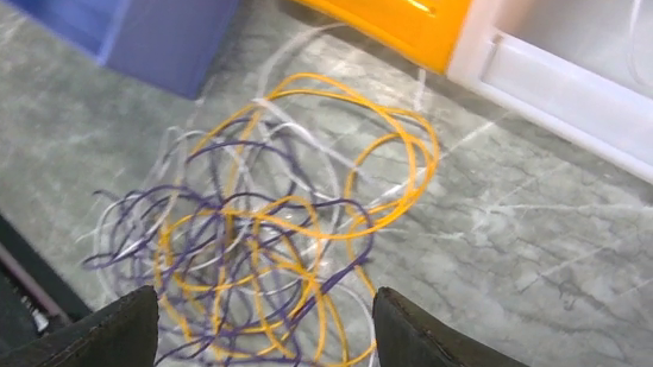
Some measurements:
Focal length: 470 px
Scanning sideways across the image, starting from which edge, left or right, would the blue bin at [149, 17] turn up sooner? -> left
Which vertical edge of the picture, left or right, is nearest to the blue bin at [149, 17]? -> left
